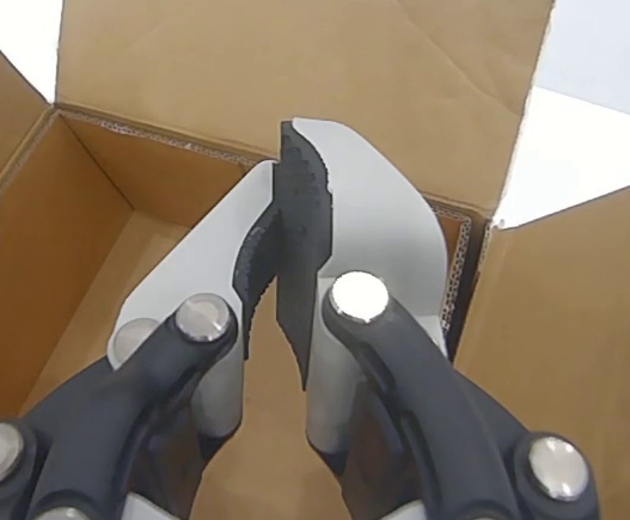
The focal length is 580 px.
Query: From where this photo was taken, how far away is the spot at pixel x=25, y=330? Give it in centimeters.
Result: 43.6 centimeters
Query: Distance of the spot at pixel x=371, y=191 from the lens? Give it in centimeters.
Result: 10.5 centimeters
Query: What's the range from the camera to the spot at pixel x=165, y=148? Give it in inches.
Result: 14.6 inches
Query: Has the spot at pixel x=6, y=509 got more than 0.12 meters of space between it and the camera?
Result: nope
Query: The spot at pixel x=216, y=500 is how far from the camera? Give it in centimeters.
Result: 42.9 centimeters
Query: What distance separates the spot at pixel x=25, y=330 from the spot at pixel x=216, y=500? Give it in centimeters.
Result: 18.9 centimeters
